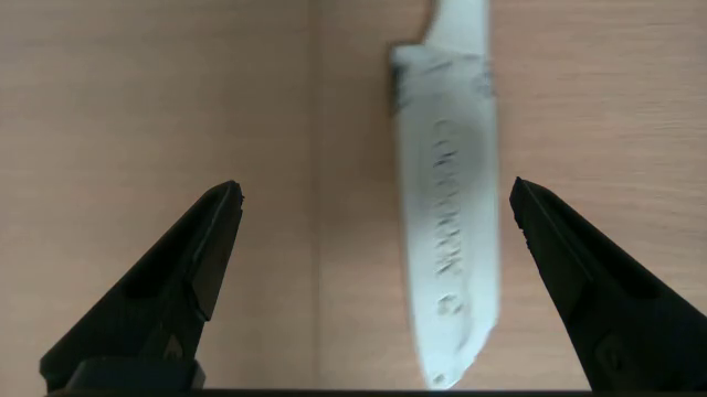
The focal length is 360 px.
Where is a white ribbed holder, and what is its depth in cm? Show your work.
Position in the image: (447, 147)
Edge pixels: (402, 197), (497, 191)
Apparent span = √((497 - 402)² + (197 - 191)²) = 95 px
Real span ≈ 4.9 cm
Distance from the camera = focal length · real span / apparent span = 360 · 4.9 / 95 = 18.6 cm
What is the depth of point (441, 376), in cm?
17.9
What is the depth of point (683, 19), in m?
0.186
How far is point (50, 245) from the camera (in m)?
0.195
